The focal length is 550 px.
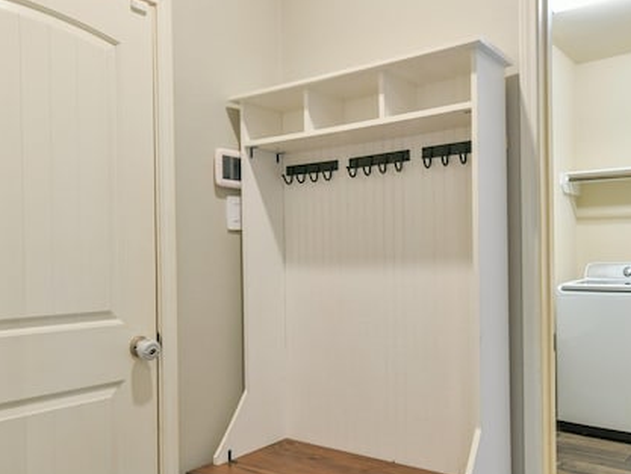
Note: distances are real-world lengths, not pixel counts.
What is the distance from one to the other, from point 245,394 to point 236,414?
0.07 metres

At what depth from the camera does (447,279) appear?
1701 millimetres

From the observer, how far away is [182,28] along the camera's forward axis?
193cm

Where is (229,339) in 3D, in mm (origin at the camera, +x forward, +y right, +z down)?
(2023, -304, 371)

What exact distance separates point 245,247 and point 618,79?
3.40 metres

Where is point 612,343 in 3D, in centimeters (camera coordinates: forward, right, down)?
(334, 191, 68)

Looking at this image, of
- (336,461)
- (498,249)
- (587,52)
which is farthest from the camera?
(587,52)

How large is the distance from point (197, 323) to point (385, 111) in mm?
943

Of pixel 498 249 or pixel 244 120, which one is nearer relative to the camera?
pixel 498 249

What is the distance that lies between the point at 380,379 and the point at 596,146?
3.17m

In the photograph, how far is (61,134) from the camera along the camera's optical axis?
5.37 ft

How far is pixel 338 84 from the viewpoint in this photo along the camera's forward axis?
1.81m

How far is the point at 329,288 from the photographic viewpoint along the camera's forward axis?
6.57ft

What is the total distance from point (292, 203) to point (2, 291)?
0.97m

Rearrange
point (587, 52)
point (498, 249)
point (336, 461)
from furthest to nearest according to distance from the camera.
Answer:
1. point (587, 52)
2. point (336, 461)
3. point (498, 249)

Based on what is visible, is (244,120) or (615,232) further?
(615,232)

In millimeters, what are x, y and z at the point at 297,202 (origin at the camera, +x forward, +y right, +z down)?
(2113, -63, -129)

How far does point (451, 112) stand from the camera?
1506 mm

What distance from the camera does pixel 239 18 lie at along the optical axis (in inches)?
83.3

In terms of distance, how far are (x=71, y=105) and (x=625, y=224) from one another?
3.75 metres

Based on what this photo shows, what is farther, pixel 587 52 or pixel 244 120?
pixel 587 52

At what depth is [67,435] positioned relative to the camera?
1.61 metres

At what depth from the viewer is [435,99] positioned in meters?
1.79
